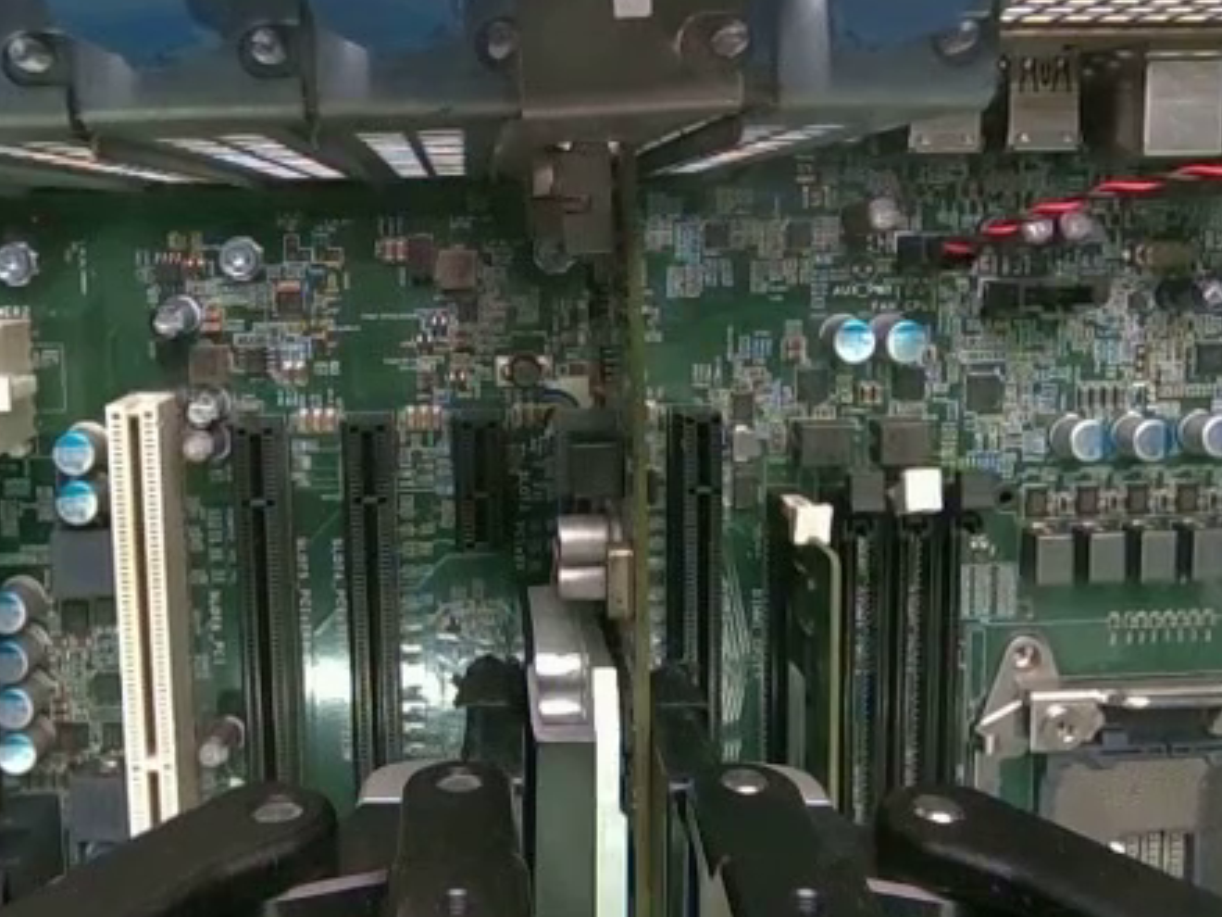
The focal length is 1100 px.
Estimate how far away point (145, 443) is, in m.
0.193
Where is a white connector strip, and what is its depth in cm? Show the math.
Location: (143, 423)
Endpoints: (116, 615), (189, 611)
Apparent size = sqrt((189 - 116)^2 + (615 - 611)^2) = 73 px
Physical size: about 1.3 cm
Distance = focal length * physical size / apparent size = 1100 * 1.3 / 73 = 19.6 cm
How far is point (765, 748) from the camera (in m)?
0.215
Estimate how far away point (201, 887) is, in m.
0.087
